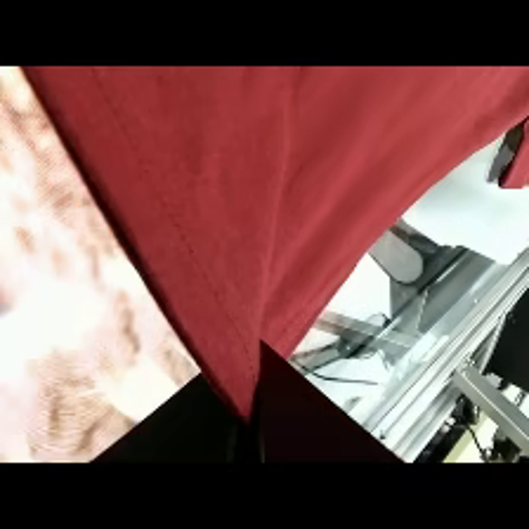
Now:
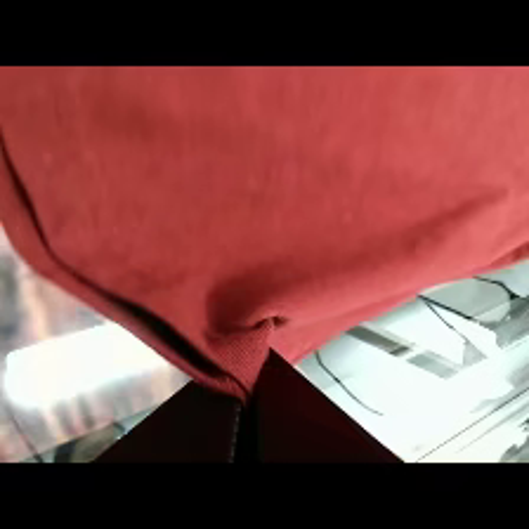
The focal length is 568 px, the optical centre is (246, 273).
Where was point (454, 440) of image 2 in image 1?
[393, 411]
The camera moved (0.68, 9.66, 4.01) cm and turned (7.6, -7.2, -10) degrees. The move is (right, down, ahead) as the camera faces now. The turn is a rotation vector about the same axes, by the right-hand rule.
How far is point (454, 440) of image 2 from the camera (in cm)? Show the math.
Same point in image 1: (393, 411)
Lens distortion: small
Corrected for the turn = (393, 411) rotated by (-7.6, 7.2, 10) degrees = (445, 534)
Parallax in y = 534 − 440 = 94 px
Pixels from centre = 534 − 273 = 261 px
Depth = (focal length × move down − pixels from centre × move ahead) / parallax = (568 × 9.66 − 261 × 4.01) / 94 = (5486.88 − 1046.61) / 94 = 4440.27 / 94 = 47.2 cm
